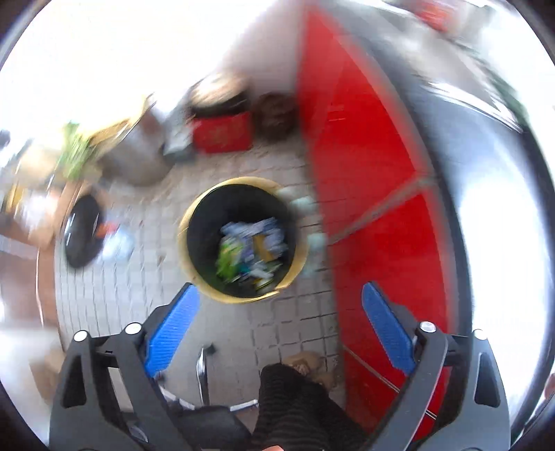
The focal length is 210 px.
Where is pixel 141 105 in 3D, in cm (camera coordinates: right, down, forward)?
(-52.8, -46.0, 59.9)

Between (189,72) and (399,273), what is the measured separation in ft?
3.53

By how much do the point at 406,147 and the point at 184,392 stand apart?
1.19 meters

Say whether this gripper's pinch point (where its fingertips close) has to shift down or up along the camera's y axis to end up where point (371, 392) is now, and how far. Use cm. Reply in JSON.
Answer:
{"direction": "down", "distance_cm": 46.6}

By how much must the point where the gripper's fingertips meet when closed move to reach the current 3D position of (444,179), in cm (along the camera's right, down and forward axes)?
(17.8, -8.4, 4.2)

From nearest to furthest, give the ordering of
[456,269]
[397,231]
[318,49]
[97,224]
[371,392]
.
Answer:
[456,269], [397,231], [371,392], [318,49], [97,224]

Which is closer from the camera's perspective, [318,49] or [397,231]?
[397,231]

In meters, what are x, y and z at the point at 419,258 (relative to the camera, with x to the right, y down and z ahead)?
(0.219, 0.051, 0.276)

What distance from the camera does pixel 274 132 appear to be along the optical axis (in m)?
0.93

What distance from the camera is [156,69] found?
0.65m

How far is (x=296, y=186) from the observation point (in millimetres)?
972

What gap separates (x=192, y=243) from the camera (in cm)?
41.8

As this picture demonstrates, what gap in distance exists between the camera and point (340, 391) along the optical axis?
28.09 inches

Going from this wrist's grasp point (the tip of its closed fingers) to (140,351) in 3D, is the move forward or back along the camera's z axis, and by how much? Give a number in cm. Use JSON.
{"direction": "back", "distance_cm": 7.2}

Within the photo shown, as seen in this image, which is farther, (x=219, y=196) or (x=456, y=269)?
(x=219, y=196)

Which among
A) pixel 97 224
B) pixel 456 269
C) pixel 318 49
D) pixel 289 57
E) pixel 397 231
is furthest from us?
pixel 289 57

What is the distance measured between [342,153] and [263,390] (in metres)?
0.72

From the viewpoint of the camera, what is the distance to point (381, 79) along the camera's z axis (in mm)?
249

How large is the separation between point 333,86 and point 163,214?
891 mm

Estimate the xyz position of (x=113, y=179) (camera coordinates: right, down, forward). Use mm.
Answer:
(-975, -272, 963)

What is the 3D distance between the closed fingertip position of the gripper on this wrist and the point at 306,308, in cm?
78.1

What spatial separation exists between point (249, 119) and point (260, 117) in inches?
2.87

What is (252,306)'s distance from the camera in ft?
2.73

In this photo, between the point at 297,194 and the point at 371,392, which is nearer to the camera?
the point at 371,392

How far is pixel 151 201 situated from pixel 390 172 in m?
1.03

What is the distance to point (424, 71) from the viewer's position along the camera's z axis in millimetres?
197

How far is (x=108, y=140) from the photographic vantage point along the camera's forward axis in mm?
574
